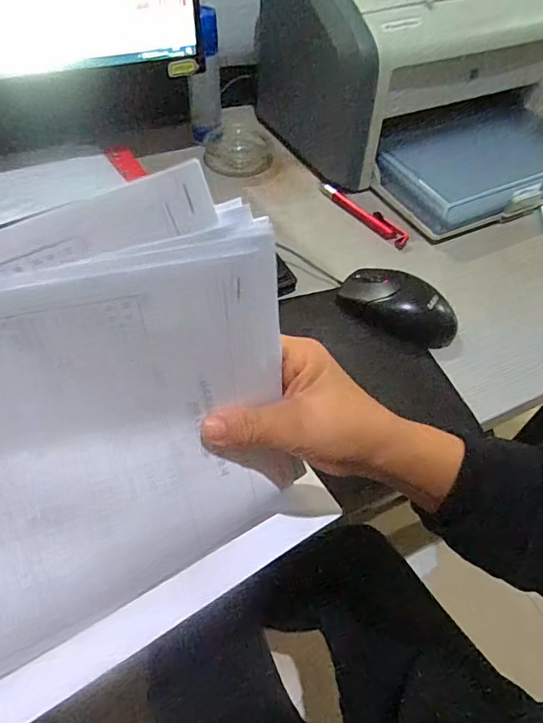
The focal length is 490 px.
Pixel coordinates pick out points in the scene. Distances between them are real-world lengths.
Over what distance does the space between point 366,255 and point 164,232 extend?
35.6 cm

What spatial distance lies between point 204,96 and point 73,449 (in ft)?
1.664

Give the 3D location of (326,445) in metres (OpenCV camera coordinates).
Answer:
(0.030, 0.045, 0.262)

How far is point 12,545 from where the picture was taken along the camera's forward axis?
0.250m

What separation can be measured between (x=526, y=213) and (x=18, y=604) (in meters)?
0.638

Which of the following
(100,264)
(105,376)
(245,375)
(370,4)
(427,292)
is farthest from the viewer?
(370,4)

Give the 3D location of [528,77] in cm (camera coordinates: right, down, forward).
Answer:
(32.1, -35.5, 61.0)

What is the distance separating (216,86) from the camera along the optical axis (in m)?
0.590

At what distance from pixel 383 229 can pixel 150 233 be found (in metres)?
0.386

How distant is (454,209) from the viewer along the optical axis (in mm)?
534

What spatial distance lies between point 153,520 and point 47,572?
5.9 cm

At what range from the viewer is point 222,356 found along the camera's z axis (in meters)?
0.252

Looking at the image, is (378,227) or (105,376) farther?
(378,227)

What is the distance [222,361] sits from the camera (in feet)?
0.834

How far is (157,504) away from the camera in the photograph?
275mm

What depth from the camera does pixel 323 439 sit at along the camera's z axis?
0.856ft

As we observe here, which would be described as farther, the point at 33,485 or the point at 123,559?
the point at 123,559

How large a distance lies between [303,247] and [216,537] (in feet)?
1.134

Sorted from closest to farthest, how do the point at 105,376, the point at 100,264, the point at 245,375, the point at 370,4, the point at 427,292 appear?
1. the point at 100,264
2. the point at 105,376
3. the point at 245,375
4. the point at 427,292
5. the point at 370,4

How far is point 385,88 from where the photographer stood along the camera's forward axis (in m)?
0.508

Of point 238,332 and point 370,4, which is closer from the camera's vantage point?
point 238,332

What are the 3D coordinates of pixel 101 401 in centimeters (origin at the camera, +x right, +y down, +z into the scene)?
(-8.5, 2.0, 24.4)

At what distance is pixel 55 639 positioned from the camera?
0.268 metres
